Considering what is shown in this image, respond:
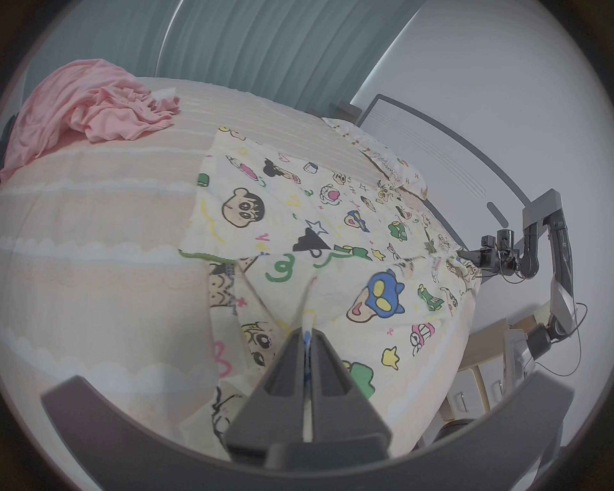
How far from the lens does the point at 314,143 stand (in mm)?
447

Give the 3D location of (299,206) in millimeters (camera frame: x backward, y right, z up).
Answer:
(-196, -8, 47)

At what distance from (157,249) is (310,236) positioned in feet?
0.405

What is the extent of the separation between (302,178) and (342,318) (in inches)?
8.28

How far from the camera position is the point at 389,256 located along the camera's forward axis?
0.213 metres

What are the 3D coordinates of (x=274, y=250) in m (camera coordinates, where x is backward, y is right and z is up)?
(-0.131, -0.025, -0.004)

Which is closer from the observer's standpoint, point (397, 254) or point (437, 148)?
point (397, 254)

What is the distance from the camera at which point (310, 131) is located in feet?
1.869

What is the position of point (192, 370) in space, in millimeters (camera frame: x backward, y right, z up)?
(-62, -59, -65)

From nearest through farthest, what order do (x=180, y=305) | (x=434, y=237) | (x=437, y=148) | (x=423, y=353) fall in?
(x=180, y=305) → (x=423, y=353) → (x=434, y=237) → (x=437, y=148)

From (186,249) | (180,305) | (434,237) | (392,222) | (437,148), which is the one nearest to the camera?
(180,305)

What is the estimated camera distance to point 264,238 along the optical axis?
13.5 centimetres

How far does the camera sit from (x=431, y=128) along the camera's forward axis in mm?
755

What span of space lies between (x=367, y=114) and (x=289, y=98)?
26.67 inches

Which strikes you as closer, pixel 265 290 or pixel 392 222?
pixel 265 290

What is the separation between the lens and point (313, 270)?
0.326 feet

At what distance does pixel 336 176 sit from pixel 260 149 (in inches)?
5.92

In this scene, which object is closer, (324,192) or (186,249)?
(186,249)

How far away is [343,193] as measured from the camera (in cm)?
27.9

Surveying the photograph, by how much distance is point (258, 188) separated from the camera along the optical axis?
165 millimetres

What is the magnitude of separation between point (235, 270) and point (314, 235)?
0.076 metres

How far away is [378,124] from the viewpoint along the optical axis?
105.3cm

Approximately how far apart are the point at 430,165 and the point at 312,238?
1.107m
